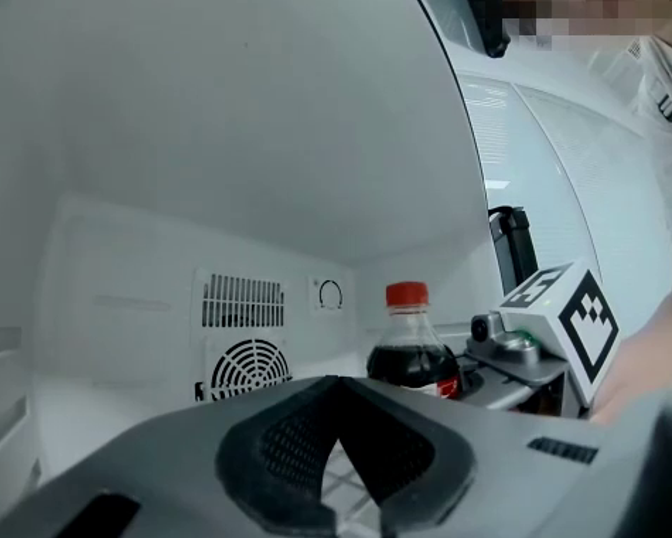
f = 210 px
Question: Checking: how far is pixel 473,200 from my camera right now (cm)? Use a full sentence.
Answer: Seen from the camera, pixel 473,200 lies at a depth of 16.4 centimetres.

Question: Checking: how far is the round fan grille near 242,371 from my camera right now (cm)? Use a full sentence.
Answer: Seen from the camera, the round fan grille near 242,371 lies at a depth of 17.5 centimetres.

Question: Checking: how far is pixel 255,282 from my camera right now (cm)? Use a full sentence.
Answer: Seen from the camera, pixel 255,282 lies at a depth of 20.7 centimetres.

Question: Checking: how far is pixel 510,356 from my camera right now (cm)? Use a full sentence.
Answer: Seen from the camera, pixel 510,356 lies at a depth of 11.3 centimetres.

Question: Checking: how far is pixel 452,157 from my camera right now (cm)? Use a full sentence.
Answer: Seen from the camera, pixel 452,157 lies at a depth of 11.8 centimetres.

Question: Checking: how far is pixel 518,303 from my camera right now (cm)? Use a full sentence.
Answer: Seen from the camera, pixel 518,303 lies at a depth of 13.0 centimetres.

Question: From where this photo was taken, how far away is pixel 508,344 (cm)? Use a full sentence.
Answer: Pixel 508,344 has a depth from the camera of 11.7 centimetres.

Question: How far is it from the round fan grille near 242,371 over to pixel 501,394 (cm)? Use a full sentence.
Answer: The distance of the round fan grille near 242,371 from pixel 501,394 is about 20.1 centimetres.

